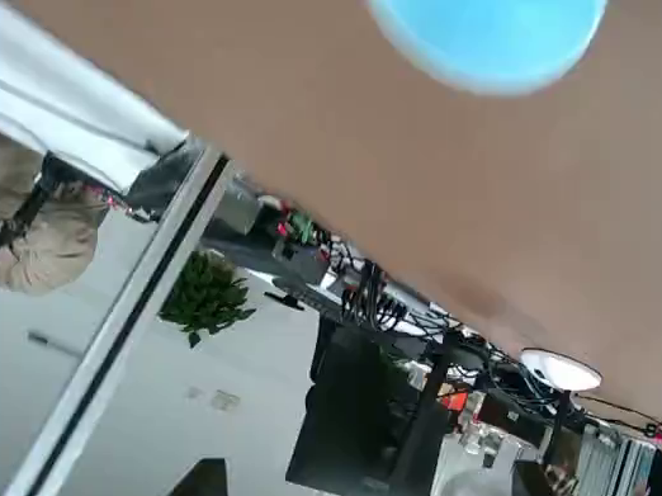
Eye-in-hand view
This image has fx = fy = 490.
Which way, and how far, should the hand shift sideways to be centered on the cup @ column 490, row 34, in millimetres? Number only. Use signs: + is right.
+48
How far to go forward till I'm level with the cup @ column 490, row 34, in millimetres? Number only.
86
